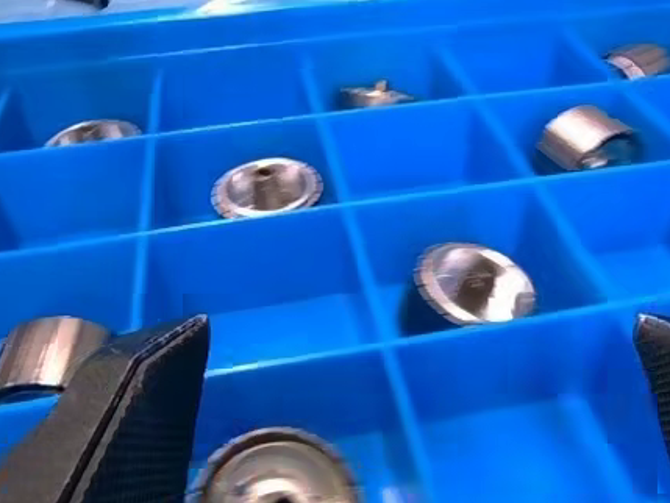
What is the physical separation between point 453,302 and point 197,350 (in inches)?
3.09

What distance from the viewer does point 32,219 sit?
0.198 m

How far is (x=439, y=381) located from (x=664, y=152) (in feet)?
0.369

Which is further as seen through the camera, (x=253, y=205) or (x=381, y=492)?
(x=253, y=205)

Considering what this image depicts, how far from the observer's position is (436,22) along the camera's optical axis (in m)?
0.232

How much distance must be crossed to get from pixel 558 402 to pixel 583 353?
0.054 feet

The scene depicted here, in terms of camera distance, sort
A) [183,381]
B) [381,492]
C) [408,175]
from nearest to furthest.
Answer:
1. [183,381]
2. [381,492]
3. [408,175]

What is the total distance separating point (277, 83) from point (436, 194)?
0.092 metres

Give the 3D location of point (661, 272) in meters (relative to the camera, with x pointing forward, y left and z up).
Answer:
(0.186, -0.101, -0.007)

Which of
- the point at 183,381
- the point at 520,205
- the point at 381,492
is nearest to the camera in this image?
the point at 183,381

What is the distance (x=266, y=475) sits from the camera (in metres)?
0.125

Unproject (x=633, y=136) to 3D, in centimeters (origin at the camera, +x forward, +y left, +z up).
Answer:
(19.4, -9.6, 3.7)

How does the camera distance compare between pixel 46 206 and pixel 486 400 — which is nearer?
pixel 486 400

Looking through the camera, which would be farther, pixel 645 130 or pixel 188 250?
pixel 645 130

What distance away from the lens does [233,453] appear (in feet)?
0.416

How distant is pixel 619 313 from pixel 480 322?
0.105 feet

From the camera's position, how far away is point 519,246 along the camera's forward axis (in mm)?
180

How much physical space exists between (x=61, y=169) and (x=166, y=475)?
14.0 cm

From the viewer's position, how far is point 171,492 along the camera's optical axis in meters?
0.081

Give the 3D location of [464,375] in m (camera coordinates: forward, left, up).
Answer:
(0.143, -0.031, -0.030)

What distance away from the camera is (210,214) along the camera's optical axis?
0.208 metres

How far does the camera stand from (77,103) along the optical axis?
0.223 meters

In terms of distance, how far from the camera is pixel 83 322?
0.148 m
